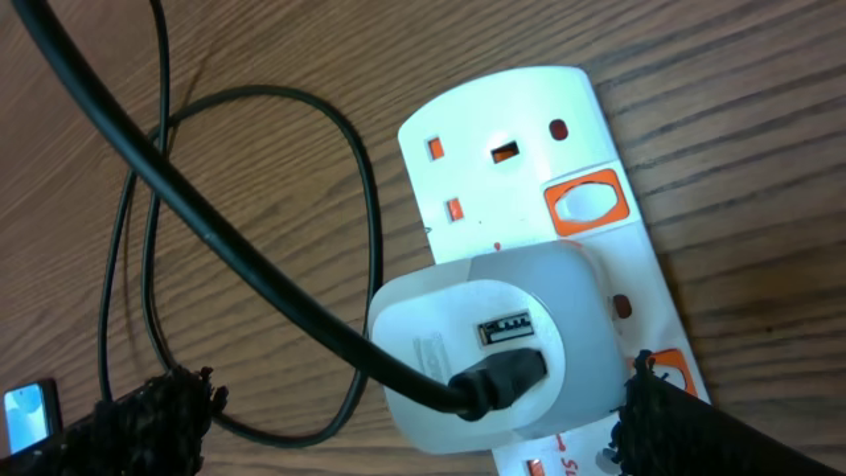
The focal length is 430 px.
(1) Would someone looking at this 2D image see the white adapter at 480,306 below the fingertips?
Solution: No.
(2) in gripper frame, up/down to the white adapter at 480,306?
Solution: 12 millimetres up.
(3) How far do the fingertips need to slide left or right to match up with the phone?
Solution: 304 millimetres left.
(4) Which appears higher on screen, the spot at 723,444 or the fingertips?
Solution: The fingertips.
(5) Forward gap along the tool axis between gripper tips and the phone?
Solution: 174 millimetres.
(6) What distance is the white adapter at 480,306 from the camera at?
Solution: 105 millimetres.
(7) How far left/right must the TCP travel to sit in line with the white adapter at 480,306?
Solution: 15 millimetres right.
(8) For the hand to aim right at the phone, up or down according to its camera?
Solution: Down.
